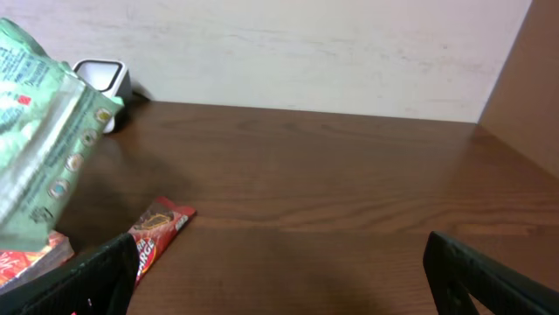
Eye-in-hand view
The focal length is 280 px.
Operator: Which way should I jog the tool to line it up with the green-and-white packet at pixel (57, 113), left or right? Answer in a sentence.
Robot: For the green-and-white packet at pixel (57, 113), it's left.
Operator: Tell me how much farther the gripper must advance to line up with the green-and-white packet at pixel (57, 113). Answer in meters. Tell me briefly.
Robot: About 0.092 meters along the axis.
